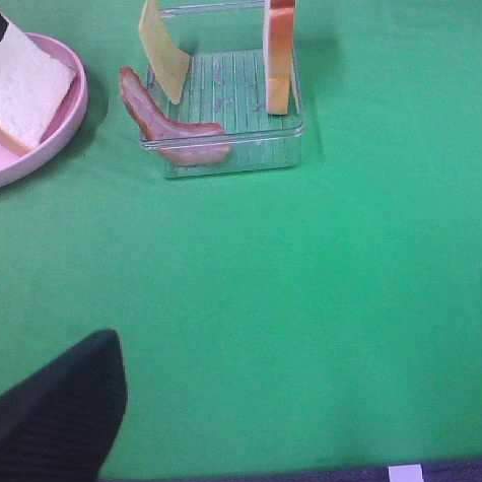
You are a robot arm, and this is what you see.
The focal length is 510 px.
Q1. To nest the bacon strip seen at (155, 126) onto the bread slice seen at (284, 24), which horizontal direction must the bacon strip seen at (155, 126) move as the camera sees it: right or left? Format: JSON
A1. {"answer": "right"}

Q2. Which side of the bacon strip seen at (155, 126), left or right from the camera's view, can a gripper come in from sideways with no risk of bumping the bread slice seen at (284, 24)? Format: JSON
A2. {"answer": "left"}

Q3. If the items were listed from top to bottom as they appear in the image, would the bread slice seen at (284, 24) come after the bacon strip seen at (155, 126)? Format: JSON
A3. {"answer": "no"}

